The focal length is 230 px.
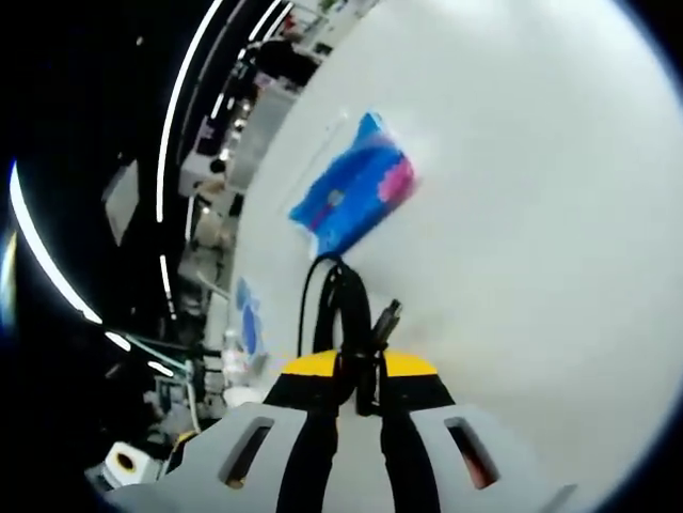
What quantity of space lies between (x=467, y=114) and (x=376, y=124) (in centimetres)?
6.9

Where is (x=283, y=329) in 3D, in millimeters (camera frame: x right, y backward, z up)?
(-94, -275, -106)

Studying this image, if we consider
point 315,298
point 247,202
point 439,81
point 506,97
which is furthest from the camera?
point 247,202

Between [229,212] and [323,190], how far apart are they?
341.4 centimetres

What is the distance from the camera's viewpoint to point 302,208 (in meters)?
0.216

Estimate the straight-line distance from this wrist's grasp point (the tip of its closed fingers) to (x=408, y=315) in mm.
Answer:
26

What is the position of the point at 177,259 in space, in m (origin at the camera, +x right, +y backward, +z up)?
(-3.597, -3.565, -0.199)

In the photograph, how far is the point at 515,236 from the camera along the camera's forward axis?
0.089 m

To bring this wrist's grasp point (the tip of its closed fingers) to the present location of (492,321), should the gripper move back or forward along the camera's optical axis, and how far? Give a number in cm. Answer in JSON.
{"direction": "back", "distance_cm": 3.8}

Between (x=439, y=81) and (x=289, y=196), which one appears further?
(x=289, y=196)

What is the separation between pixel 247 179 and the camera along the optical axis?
2.313 meters

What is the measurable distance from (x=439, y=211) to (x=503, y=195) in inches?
1.67

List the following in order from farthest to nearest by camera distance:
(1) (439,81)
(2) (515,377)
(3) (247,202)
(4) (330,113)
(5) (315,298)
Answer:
(3) (247,202) → (4) (330,113) → (5) (315,298) → (1) (439,81) → (2) (515,377)

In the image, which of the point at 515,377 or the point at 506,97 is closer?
the point at 515,377

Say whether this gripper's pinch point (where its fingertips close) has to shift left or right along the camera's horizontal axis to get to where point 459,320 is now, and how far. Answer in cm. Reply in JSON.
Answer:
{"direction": "right", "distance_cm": 4.3}

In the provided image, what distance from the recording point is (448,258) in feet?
0.391

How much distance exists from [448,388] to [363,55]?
0.500 meters

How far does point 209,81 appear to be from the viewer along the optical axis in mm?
2585

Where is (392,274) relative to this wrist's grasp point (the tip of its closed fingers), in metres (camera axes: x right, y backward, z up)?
(0.014, -0.023, 0.039)

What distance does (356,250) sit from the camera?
0.188 metres

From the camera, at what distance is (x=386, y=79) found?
22.1cm

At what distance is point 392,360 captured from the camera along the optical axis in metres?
0.091

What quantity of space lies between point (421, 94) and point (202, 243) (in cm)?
468.0

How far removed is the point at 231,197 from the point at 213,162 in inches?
27.62

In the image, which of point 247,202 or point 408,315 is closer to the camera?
point 408,315

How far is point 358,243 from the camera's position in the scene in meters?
0.189

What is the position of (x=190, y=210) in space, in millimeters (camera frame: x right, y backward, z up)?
(-3137, -3449, 751)
